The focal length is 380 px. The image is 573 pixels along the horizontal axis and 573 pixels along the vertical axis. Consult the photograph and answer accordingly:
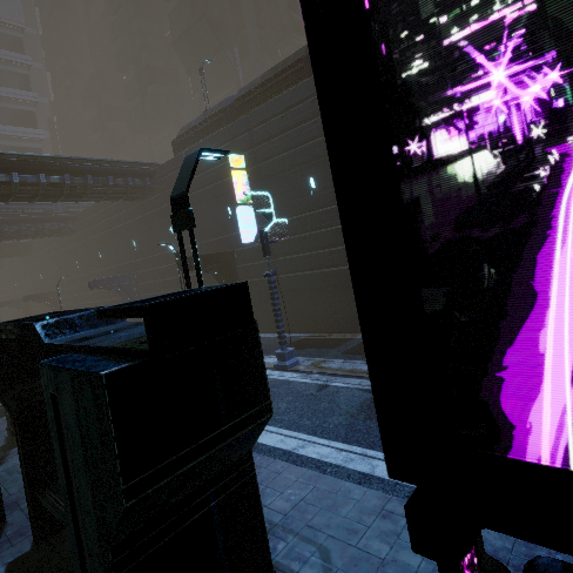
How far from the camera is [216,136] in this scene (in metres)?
21.0

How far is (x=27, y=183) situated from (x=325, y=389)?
777 inches

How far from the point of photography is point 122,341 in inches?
142

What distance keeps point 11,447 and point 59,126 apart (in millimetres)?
68018

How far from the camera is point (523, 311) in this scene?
1.55 metres

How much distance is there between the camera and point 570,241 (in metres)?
1.42

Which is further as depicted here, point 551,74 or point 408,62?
point 408,62

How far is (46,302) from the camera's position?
40.1m

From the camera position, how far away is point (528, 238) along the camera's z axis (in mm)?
1491

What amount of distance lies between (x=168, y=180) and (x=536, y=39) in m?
25.8

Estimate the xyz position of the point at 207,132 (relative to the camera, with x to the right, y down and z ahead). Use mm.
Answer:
(-4989, -9622, 22254)

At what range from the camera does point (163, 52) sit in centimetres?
4498

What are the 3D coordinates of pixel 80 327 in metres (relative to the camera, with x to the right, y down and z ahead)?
(-2.86, 0.54, 5.05)

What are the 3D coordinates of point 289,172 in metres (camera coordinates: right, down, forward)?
(0.07, -5.80, 18.47)

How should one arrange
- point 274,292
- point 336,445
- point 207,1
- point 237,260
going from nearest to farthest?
point 336,445
point 274,292
point 237,260
point 207,1

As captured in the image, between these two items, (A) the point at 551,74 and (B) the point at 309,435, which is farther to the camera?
(B) the point at 309,435

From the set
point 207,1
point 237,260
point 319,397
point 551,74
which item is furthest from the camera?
point 207,1

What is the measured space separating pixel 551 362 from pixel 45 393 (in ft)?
14.1

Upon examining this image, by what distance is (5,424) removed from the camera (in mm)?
13010

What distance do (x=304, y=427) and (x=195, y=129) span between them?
794 inches

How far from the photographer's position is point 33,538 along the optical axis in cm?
653

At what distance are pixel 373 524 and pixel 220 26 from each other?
1755 inches

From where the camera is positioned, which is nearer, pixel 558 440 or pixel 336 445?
pixel 558 440
